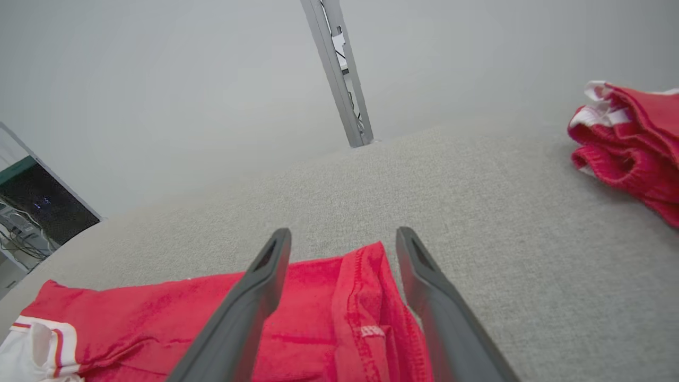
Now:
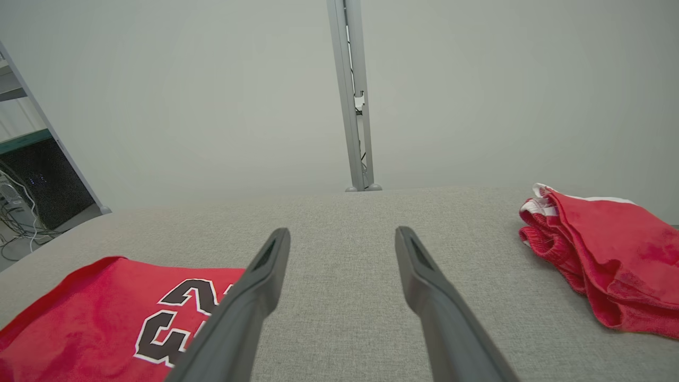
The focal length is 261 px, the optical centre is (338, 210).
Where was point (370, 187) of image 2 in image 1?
[369, 142]
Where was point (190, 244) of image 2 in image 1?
[161, 245]
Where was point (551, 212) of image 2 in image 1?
[621, 118]
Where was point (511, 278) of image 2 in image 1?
[573, 224]
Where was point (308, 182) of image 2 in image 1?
[301, 152]
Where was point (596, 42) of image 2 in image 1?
out of view
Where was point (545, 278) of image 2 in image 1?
[624, 215]
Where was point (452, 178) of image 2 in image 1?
[463, 115]
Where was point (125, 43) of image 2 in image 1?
[68, 34]
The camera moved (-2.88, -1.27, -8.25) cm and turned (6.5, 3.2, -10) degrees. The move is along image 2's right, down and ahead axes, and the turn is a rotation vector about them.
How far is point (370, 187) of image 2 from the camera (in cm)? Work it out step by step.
In image 1: (369, 142)
Lens distortion: small
Corrected for the turn = (369, 142) rotated by (-6.5, -3.2, 10) degrees = (362, 178)
Disparity in y = 178 − 187 = -9 px, too small to triangulate
Depth by eye ≈ 83.6 cm
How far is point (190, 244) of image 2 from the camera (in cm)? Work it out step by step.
In image 1: (161, 245)
Lens distortion: small
Corrected for the turn = (161, 245) rotated by (-6.5, -3.2, 10) degrees = (130, 243)
Disparity in x = 130 − 190 = -60 px
Pixels from centre = 130 − 338 = -208 px
Depth = (focal length × move right − pixels from centre × move ahead) / disparity = (261 × (-2.88) − (-208) × (-8.25)) / (-60) = (-751.68 − 1716) / (-60) = -2467.68 / (-60) = 41.1 cm
